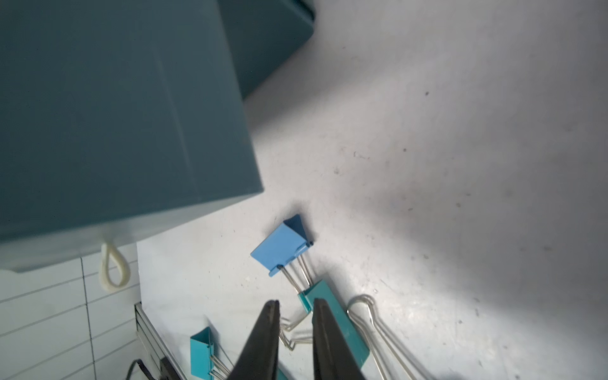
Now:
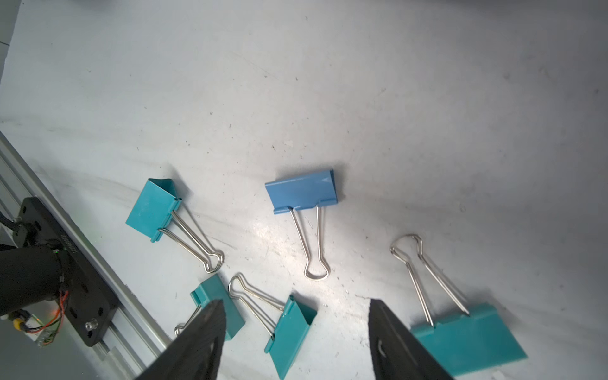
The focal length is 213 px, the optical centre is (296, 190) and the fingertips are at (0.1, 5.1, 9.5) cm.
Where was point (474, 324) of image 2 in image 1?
out of view
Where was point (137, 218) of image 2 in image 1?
[196, 370]
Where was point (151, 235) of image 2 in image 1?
[207, 379]
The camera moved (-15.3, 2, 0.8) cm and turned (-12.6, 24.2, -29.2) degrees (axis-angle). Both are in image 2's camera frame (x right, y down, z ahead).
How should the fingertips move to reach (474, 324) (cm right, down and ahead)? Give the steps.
Same point in image 1: out of view, so can't triangulate
Depth by eye ~ 12.7 cm
Right of the camera ~ 10.7 cm
Down from the camera ~ 7.5 cm
From the fingertips = (right, down, depth) - fingertips = (10.7, 7.5, 12.7) - (0.1, 5.1, 9.5) = (10.6, 2.4, 3.2) cm
Between the fingers? no
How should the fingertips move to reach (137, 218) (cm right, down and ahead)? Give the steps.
Same point in image 1: (196, 370)
Lens distortion: small
With the camera's turn undone = (196, 370) rotated by (12.6, -24.2, 29.2) degrees = (-21, 250)
Parallax in x = -21 - 137 = -158 px
Pixels from centre = -21 - 296 = -317 px
Depth = (focal length * move right - pixels from centre * move ahead) / parallax = (213 * (-15.3) - (-317) * 0.8) / (-158) = (-3258.9 - (-253.6)) / (-158) = -3005.3 / (-158) = 19.0 cm
Right of the camera = (x - centre x) * depth / focal length = (137 - 296) * 19.0 / 213 = -14.2 cm
Down from the camera = (y - centre y) * depth / focal length = (218 - 190) * 19.0 / 213 = 2.5 cm
From the fingertips = (right, down, depth) - fingertips = (-14.2, 2.5, 19.0) - (0.1, 5.1, 9.5) = (-14.3, -2.6, 9.5) cm
Between the fingers? no
